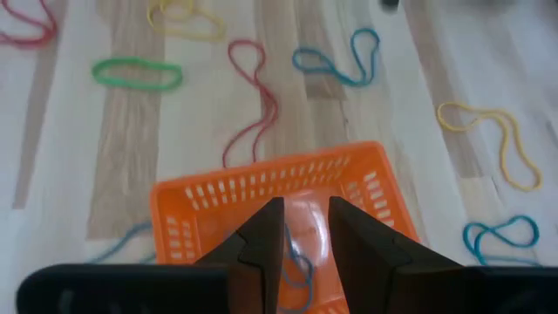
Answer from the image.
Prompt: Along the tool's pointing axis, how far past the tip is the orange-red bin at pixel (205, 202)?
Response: approx. 8.3 centimeters

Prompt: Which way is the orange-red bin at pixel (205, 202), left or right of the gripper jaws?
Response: left

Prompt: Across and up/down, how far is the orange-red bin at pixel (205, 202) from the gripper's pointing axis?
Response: left by 6.5 centimeters and down by 4.5 centimeters

